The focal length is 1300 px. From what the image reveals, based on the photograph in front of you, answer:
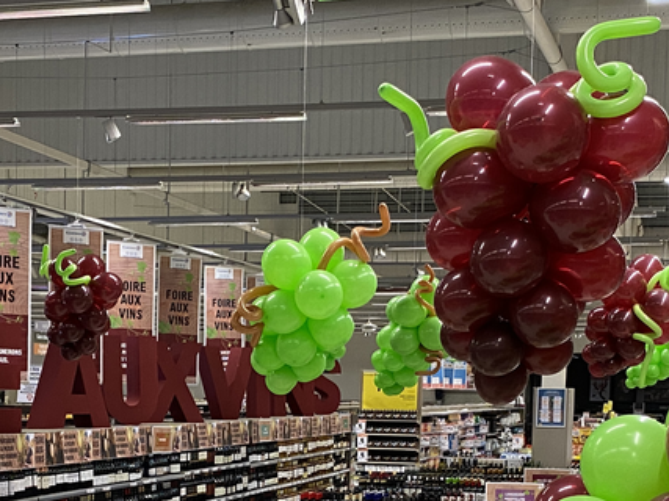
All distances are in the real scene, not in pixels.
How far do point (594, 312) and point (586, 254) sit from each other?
440cm

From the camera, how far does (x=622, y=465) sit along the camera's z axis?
308cm

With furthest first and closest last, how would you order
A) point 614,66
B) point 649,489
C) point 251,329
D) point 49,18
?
1. point 49,18
2. point 251,329
3. point 614,66
4. point 649,489

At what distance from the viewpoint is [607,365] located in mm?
8280

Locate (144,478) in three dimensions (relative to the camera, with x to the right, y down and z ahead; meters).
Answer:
(-1.59, 1.92, 10.83)

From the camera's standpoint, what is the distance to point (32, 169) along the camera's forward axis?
64.1ft

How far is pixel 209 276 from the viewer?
45.5 feet

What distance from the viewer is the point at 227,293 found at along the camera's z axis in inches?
552

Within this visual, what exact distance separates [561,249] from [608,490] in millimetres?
1022

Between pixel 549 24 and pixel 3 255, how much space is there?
5.69 m

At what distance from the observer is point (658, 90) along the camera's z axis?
15212mm

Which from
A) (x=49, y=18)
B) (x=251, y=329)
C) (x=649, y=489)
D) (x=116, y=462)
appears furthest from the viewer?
(x=49, y=18)

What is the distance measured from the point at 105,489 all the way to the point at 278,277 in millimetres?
3889

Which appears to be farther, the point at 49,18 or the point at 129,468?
the point at 49,18

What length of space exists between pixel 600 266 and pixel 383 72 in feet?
39.4

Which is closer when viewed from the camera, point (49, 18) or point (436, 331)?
point (436, 331)

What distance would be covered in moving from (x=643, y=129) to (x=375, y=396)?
16156 millimetres

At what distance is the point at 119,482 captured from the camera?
1034cm

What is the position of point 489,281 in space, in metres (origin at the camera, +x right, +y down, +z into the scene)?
(0.46, 0.09, 3.90)

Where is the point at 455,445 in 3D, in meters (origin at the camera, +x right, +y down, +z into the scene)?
(1.96, 3.19, 21.48)

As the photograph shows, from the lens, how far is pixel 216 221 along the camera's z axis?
18985 millimetres

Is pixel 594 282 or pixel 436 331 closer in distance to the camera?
pixel 594 282

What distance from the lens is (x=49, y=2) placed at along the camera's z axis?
27.4ft
